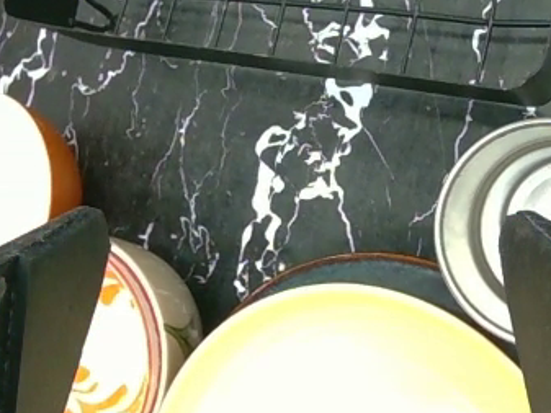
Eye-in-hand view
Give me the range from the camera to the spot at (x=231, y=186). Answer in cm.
The camera is 39.5 cm from the spot at (x=231, y=186).
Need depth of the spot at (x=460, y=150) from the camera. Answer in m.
Approximately 0.330 m.
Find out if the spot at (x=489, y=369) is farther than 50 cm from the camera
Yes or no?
no
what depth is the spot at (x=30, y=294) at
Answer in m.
About 0.118 m.
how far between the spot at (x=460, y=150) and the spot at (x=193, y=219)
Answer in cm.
Approximately 15.7 cm.
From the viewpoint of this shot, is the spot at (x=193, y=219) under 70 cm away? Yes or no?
yes
